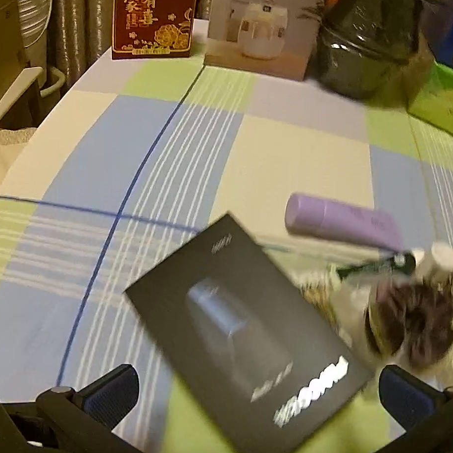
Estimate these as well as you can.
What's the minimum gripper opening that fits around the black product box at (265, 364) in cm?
The black product box at (265, 364): about 7.5 cm.
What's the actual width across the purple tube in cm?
Approximately 3.1 cm.
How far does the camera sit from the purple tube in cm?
28.2 cm.
